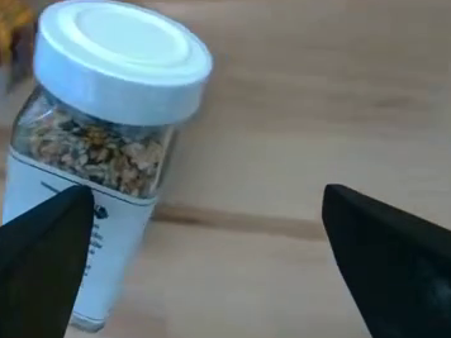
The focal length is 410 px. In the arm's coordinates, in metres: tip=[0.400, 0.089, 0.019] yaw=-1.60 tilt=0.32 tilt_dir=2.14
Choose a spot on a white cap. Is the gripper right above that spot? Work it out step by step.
White cap: at (120, 63)
Spot straight below the gripper: (227, 147)
Error right in the picture ≈ -0.023 m
Error up in the picture ≈ 0.035 m
Picture right, in the arm's axes = (cos(yaw), sin(yaw)) = (cos(-1.60), sin(-1.60)) = (-0.029, -1.000)
Picture up, in the arm's axes = (-sin(yaw), cos(yaw)) = (1.000, -0.029)
Move = error right × picture right + error up × picture up = -0.023 × (-0.029, -1.000) + 0.035 × (1.000, -0.029) = (0.036, 0.022) m
New position = tip + move = (0.400, 0.089) + (0.036, 0.022) = (0.436, 0.111) m
Length of the move = √(0.036² + 0.022²) = 0.042 m
Lined up (within 0.02 m)? 0.042 ≥ 0.02, so no
